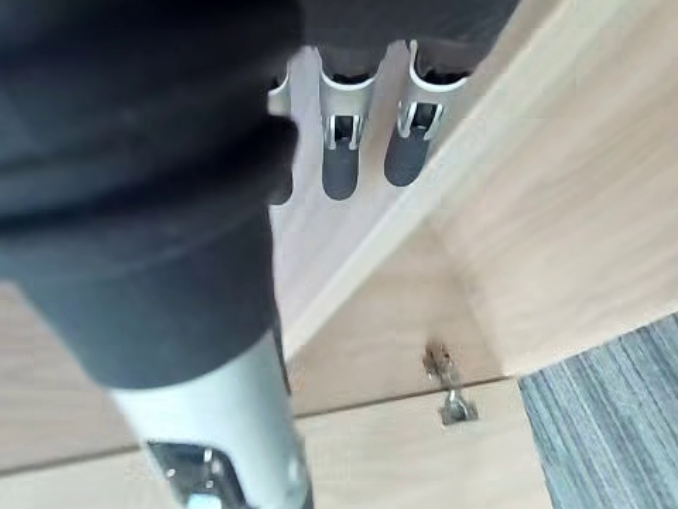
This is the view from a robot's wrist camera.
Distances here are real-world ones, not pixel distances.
The distance separating pixel (271,436) and pixel (336,480) is roughly 15 in.
The distance separating pixel (28,371) and pixel (451,437) is roughly 18 in.
The distance separating pixel (557,340) and pixel (215,416) is roughly 21 in.
The z-distance from the camera to pixel (336,480) is 16 in.
Looking at pixel (557,340) and pixel (263,330), the camera sits closer to pixel (263,330).
The depth of pixel (28,371) is 13 in.
Checking pixel (451,437) against pixel (215,416), the one with less depth is pixel (215,416).
